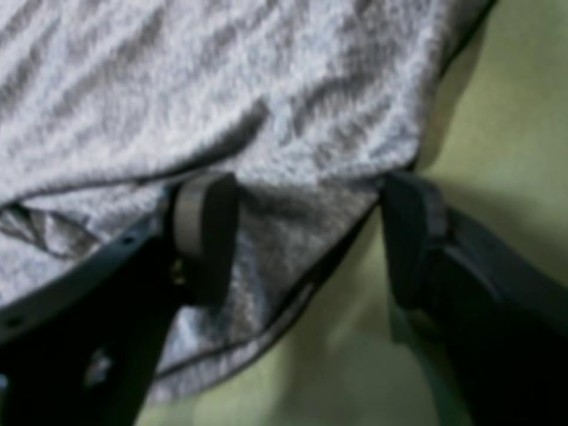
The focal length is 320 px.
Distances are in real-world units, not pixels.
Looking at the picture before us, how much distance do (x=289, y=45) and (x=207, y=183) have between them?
0.272ft

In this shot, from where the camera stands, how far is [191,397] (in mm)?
117

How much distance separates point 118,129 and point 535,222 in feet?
0.56

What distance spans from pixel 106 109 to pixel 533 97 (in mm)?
182

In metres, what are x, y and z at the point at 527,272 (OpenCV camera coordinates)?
(0.048, 0.012, 0.060)

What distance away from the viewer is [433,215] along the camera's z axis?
74 mm

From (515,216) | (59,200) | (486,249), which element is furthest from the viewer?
(59,200)

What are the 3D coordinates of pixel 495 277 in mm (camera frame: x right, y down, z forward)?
(41, 12, 59)

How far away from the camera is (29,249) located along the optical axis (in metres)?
0.14

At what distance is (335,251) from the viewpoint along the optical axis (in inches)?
4.30

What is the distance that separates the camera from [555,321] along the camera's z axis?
0.05m

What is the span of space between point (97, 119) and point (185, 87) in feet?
0.15

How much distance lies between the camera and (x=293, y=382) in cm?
11.7

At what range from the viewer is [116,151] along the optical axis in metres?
0.14

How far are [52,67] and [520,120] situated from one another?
0.723 ft

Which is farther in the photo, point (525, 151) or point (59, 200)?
point (59, 200)

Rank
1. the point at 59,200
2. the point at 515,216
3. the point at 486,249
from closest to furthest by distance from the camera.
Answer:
the point at 486,249
the point at 515,216
the point at 59,200

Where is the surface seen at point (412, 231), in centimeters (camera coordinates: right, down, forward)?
(3.3, 0.5, 8.2)

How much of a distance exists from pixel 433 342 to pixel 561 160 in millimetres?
74

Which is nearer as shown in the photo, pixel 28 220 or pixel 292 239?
pixel 292 239

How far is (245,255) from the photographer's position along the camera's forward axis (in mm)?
112

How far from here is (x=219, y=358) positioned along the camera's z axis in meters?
0.11
